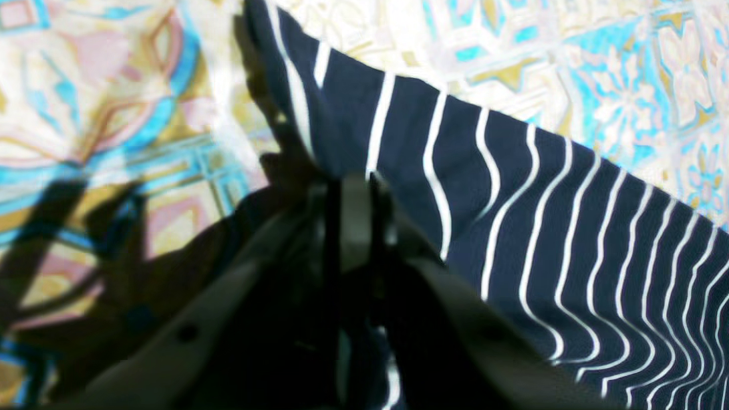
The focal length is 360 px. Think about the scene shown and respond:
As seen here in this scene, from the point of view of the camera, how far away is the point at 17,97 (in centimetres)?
9.3

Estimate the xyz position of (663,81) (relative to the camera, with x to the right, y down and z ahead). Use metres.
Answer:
(0.192, -0.080, 0.243)

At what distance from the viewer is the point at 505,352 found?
62 millimetres

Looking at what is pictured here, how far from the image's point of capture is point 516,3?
180 mm

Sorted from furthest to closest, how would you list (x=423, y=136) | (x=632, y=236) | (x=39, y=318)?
(x=632, y=236)
(x=423, y=136)
(x=39, y=318)

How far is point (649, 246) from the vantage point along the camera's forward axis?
23.8 cm

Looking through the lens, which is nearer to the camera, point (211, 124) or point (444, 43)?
point (211, 124)

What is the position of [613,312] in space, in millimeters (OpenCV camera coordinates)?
(146, 64, 216)

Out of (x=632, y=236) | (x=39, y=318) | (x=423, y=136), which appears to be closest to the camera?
(x=39, y=318)

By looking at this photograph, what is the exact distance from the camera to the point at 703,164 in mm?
273

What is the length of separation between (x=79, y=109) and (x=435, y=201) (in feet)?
0.397

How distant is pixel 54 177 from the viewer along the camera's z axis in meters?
0.096

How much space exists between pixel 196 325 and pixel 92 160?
68 millimetres

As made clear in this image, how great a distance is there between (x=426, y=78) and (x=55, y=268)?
14.4 cm

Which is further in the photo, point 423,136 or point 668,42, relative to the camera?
point 668,42

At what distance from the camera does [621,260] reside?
223 mm

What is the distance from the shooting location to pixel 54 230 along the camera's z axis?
9.5 cm

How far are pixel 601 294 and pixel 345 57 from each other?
0.633ft

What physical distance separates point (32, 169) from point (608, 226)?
0.856 ft

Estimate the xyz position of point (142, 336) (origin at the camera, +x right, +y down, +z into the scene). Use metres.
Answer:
(-0.065, 0.038, 0.102)

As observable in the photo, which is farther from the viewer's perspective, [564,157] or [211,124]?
[564,157]

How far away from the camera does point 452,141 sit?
15.2 cm

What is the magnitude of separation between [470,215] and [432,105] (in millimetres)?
48
